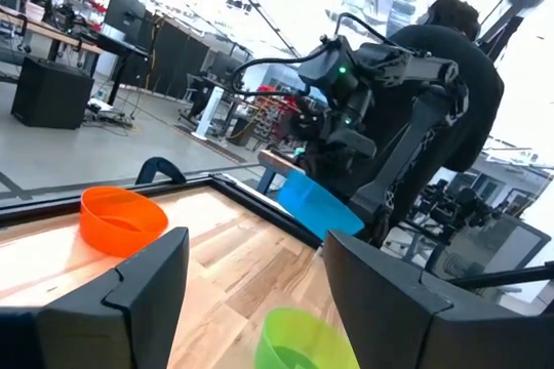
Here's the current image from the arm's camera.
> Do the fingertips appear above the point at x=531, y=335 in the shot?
Yes
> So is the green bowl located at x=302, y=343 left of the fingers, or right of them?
Right
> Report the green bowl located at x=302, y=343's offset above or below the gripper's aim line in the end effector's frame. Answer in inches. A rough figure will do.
Down by 10 in
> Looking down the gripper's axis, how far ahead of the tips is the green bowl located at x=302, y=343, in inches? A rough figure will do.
Around 8 in
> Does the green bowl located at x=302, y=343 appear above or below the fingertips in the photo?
Below
